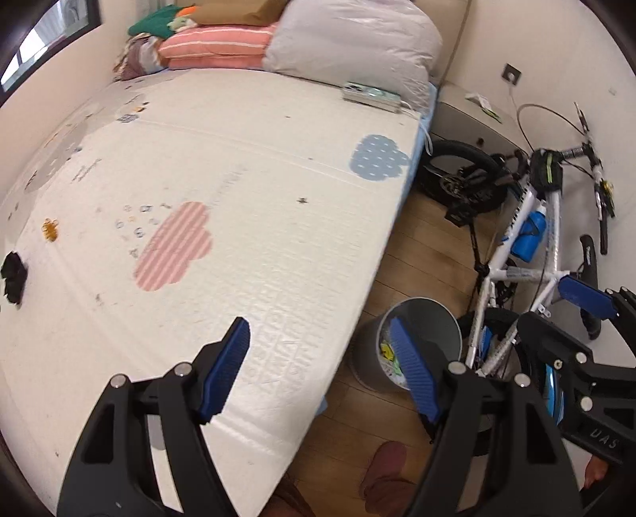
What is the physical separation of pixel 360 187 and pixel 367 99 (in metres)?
0.329

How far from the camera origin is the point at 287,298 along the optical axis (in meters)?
0.289

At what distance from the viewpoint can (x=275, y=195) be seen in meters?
0.361

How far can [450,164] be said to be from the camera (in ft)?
2.763

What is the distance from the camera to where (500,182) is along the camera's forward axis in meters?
0.625

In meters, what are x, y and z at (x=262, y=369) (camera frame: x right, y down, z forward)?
(-0.063, 0.124, 0.247)

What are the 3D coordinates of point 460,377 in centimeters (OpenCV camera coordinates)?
(4.9, 4.1, 6.6)

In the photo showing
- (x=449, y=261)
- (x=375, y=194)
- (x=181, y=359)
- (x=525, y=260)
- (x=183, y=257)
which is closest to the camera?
(x=181, y=359)

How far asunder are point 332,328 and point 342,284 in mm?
57

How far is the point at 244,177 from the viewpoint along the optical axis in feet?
1.235

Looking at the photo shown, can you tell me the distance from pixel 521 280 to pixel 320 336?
576mm

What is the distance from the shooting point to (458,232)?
0.979 m

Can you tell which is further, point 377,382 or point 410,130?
point 377,382

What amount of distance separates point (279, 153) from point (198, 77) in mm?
596

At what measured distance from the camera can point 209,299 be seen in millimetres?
280

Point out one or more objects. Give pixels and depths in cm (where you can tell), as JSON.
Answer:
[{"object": "small orange scrap", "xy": [50, 230]}, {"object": "white bicycle", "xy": [533, 255]}, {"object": "white patterned mat", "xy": [223, 199], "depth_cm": 35.3}, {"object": "nightstand", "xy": [469, 115], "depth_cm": 65.8}]

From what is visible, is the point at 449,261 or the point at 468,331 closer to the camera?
the point at 468,331

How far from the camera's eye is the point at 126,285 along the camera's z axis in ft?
0.900
